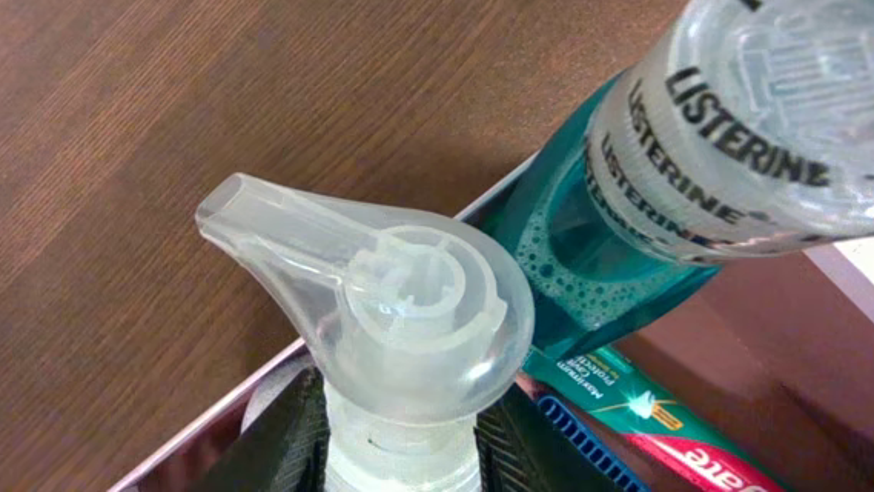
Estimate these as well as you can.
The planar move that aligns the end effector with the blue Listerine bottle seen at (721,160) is 3.1 centimeters to the right and 5.6 centimeters up.
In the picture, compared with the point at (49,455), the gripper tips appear higher.
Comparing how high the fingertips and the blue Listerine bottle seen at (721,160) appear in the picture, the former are lower.
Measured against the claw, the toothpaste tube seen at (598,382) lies right.
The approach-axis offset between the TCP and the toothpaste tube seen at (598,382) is 7.5 centimeters.
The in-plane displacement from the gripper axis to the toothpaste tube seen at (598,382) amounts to 7.5 centimeters to the right and 7.1 centimeters down.
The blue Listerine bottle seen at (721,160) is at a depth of 4.7 centimeters.
